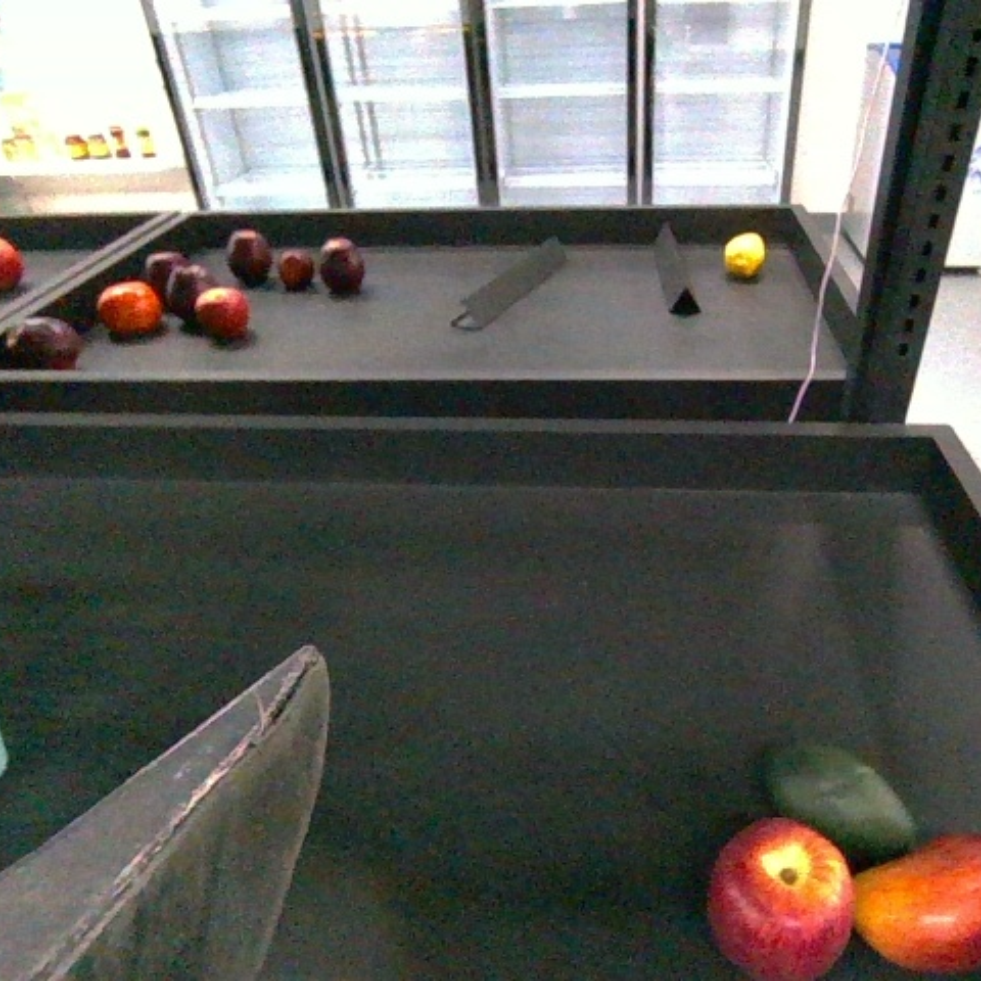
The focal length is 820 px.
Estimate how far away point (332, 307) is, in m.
1.30
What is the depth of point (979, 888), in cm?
43.8
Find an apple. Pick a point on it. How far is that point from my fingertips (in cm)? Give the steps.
Where the fingertips would meet: at (658, 683), depth ≈ 10.0 cm
Apple: at (779, 900), depth ≈ 42.4 cm
Forward = object depth - fingertip depth = 42.4 - 10.0 = 32.4 cm
Right of the fingertips ≈ 8.9 cm
Down from the fingertips ≈ 18.8 cm
Total distance = √(forward² + right² + down²) = √(32.4² + 8.9² + 18.8²) = 38.5 cm
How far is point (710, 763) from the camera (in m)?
0.57
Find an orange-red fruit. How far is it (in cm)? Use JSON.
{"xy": [957, 900], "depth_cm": 43.5}
